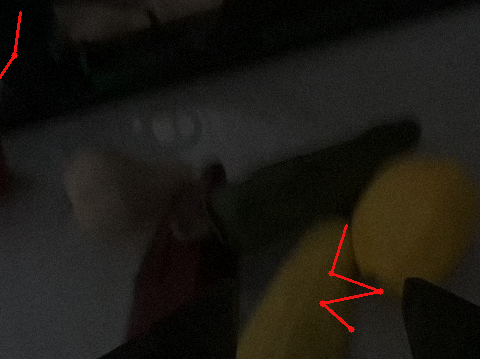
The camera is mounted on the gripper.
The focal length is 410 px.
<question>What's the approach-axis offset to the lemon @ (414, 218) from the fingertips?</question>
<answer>Approximately 4.9 centimeters.</answer>
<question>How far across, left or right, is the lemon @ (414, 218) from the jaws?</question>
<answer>4.0 centimeters to the right.</answer>
